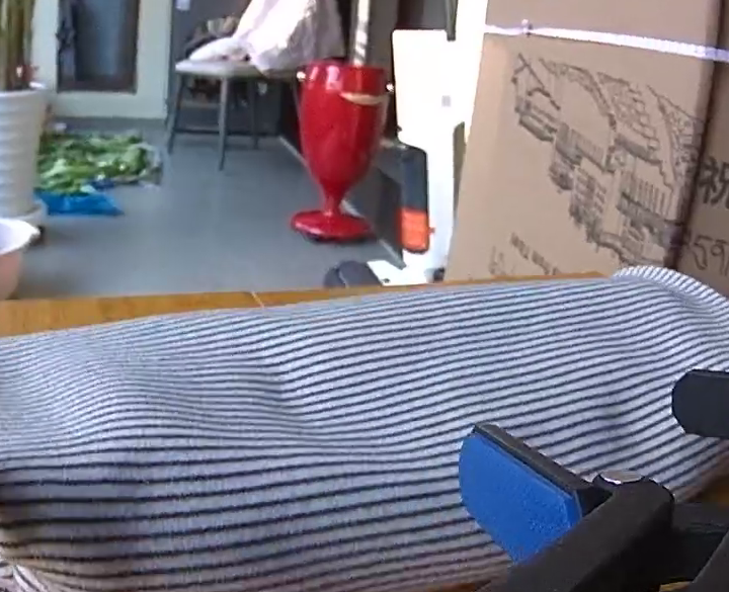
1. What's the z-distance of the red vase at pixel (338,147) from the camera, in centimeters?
215.6 cm.
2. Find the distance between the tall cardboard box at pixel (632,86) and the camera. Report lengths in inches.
I'd estimate 26.6 in.
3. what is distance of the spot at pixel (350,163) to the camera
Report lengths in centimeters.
I'd estimate 218.7 cm.
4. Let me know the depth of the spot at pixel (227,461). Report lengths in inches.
Maybe 6.6 in.
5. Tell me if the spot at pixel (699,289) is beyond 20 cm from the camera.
Yes
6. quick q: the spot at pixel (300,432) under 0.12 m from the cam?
No
